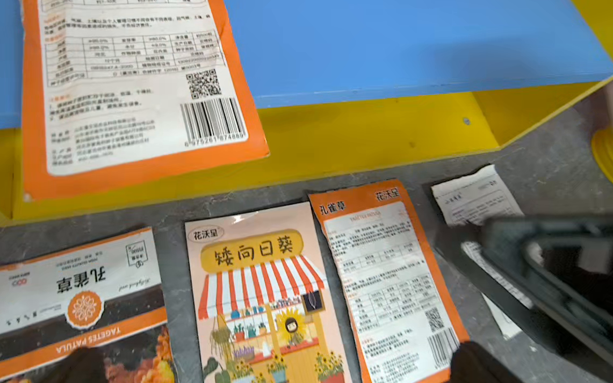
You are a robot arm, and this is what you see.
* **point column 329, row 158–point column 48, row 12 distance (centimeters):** 25.4
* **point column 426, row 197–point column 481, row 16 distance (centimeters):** 17.3
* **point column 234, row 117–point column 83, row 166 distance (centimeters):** 7.5
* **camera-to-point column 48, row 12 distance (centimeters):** 17.2
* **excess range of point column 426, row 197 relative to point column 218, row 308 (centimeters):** 10.9
